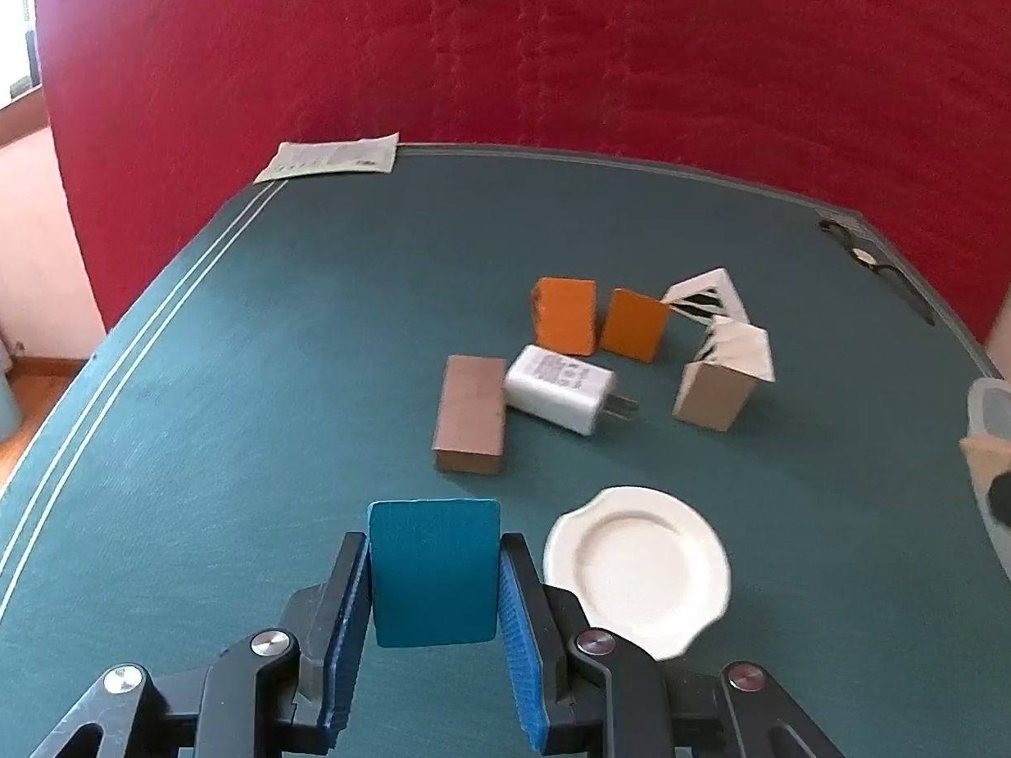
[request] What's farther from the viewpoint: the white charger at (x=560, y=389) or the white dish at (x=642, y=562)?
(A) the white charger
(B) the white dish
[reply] (A) the white charger
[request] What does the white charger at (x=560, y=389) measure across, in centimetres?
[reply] 3.1 cm.
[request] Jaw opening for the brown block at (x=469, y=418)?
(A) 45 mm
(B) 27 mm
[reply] (B) 27 mm
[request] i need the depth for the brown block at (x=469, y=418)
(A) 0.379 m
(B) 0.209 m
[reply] (B) 0.209 m
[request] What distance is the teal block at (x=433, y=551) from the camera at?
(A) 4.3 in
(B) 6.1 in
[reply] (A) 4.3 in
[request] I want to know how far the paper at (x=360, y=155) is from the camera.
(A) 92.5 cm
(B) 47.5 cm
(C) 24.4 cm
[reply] (B) 47.5 cm
